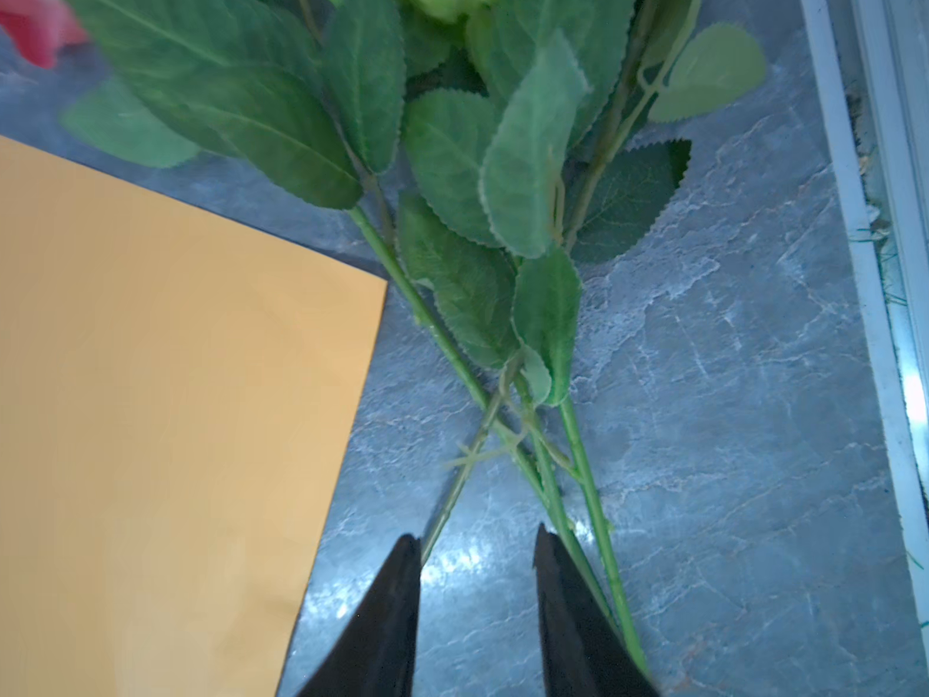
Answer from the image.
Input: From the camera's point of view, which way should the gripper move to reach the leaf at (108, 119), left or right?
Output: left
Input: From the camera's point of view, which way should the gripper move to reach the leaf, left or right?
Output: left
